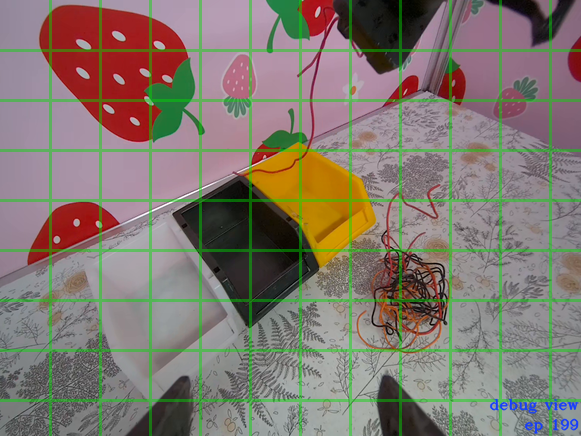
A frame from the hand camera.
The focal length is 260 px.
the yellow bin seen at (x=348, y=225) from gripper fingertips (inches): 12.2
